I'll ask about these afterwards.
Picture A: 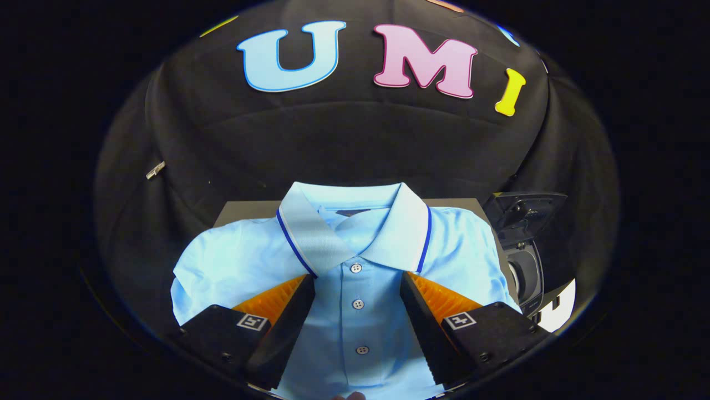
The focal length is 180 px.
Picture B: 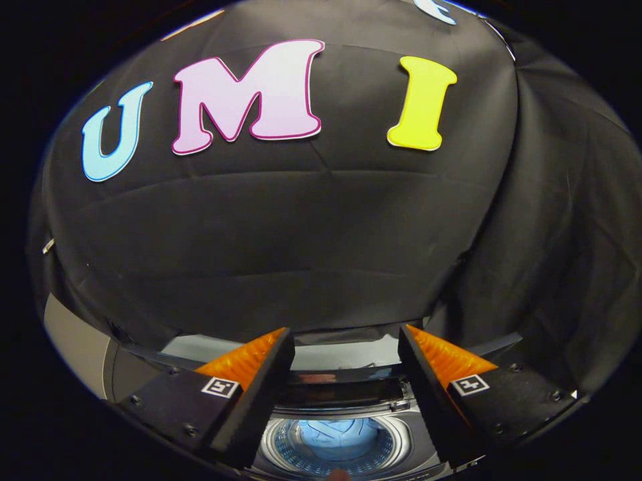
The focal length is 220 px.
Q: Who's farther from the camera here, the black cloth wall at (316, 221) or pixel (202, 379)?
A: black cloth wall at (316, 221)
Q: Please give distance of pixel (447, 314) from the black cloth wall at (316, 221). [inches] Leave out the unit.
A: 27.4
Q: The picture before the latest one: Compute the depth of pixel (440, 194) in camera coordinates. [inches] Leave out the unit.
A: 32.4
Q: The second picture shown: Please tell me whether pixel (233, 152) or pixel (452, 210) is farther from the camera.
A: pixel (452, 210)
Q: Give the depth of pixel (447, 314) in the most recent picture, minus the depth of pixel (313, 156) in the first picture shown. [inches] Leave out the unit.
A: 6.0
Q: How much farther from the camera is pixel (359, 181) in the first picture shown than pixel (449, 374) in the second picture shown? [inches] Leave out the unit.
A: 25.1
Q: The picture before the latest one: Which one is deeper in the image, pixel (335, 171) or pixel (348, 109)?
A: pixel (335, 171)
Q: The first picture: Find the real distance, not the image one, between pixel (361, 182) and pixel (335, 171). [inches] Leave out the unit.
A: 4.6
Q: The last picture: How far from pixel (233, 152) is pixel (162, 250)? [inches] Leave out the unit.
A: 15.7
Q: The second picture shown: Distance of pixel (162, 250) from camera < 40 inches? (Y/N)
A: Y
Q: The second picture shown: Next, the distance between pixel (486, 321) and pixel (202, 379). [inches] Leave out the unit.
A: 32.5
